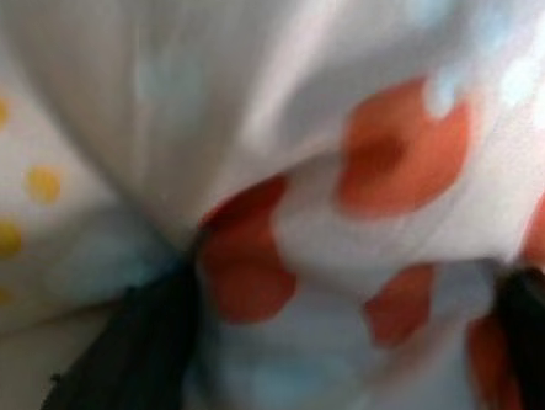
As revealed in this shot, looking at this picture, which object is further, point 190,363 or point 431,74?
point 190,363

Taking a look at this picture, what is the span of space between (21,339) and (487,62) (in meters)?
0.093

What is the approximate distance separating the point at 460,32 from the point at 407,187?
0.87 inches

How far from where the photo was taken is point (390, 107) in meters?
0.067

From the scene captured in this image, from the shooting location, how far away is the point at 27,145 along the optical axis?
73 mm

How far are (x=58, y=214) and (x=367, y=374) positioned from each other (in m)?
0.059

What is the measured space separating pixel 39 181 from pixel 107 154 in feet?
0.036

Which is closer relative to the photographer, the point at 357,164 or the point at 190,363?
the point at 357,164

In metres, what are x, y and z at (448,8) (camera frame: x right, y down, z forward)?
(0.023, -0.026, 0.066)

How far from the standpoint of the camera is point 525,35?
6.9 centimetres

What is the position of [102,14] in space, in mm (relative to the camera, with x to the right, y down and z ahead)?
(-21, -24, 64)

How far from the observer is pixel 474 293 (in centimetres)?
8.9

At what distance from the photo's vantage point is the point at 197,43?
2.54 inches

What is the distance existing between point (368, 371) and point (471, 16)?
60mm

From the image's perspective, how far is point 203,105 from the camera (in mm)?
68

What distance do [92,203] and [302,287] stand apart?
0.120 feet

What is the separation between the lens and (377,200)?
0.239ft

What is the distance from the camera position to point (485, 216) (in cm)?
8.1

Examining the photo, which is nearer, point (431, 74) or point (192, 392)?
point (431, 74)

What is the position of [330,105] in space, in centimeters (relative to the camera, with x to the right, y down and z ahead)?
(0.8, -1.4, 6.8)

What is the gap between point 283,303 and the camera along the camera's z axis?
8.4cm
